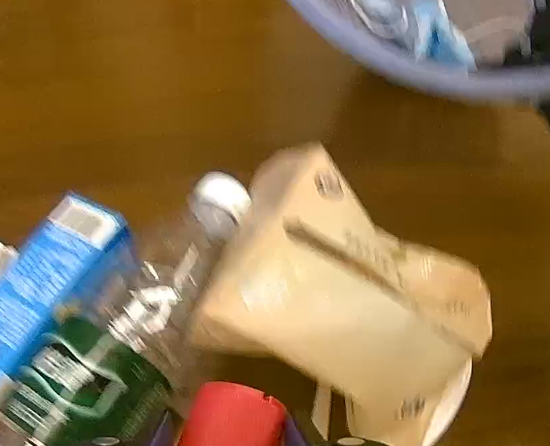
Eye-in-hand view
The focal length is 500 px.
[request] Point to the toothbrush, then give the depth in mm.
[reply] No toothbrush in view, so I can't say.
[request] Estimate the camera's range to the green label. In mm, please.
[reply] approx. 187 mm
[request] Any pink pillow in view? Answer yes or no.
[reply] no
[request] From where this photo was taken, how far away is the blue carton? In mm, please.
[reply] approx. 221 mm
